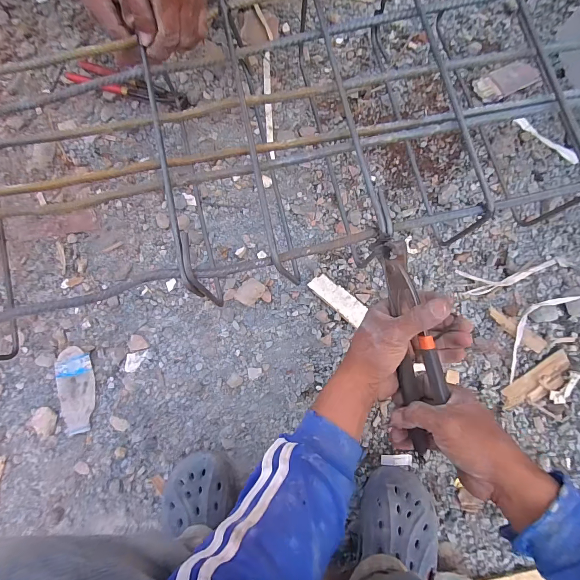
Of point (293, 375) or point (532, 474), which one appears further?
point (293, 375)

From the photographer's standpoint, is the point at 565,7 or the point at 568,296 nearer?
the point at 568,296

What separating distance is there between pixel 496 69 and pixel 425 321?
0.591m

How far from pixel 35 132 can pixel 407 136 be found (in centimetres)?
68.2

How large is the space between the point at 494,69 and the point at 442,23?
0.132 meters

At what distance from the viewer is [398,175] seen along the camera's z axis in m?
0.594

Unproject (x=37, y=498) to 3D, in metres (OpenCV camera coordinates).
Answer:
(-0.401, 0.330, 0.524)

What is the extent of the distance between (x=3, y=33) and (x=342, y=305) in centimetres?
86.4

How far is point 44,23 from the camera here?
2.187 ft

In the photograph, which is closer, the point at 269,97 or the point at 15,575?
the point at 15,575

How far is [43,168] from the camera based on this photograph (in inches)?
24.42

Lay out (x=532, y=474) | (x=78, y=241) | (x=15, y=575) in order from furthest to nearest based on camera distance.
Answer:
(x=78, y=241) → (x=532, y=474) → (x=15, y=575)

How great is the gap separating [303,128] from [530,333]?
1.723 ft

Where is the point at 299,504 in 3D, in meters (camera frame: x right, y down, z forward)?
(0.008, 0.180, 0.277)

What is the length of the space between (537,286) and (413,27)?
1.730ft

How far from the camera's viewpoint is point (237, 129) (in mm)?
618

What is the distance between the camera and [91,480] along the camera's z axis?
526mm

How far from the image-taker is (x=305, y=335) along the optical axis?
0.559 meters

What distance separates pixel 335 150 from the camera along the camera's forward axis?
36.5 cm

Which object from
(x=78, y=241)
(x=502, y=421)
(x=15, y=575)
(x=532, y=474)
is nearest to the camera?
(x=15, y=575)

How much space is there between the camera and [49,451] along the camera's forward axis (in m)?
0.539

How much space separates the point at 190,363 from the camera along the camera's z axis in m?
0.554

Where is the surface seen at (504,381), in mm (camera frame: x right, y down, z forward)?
(346, 147, 532)
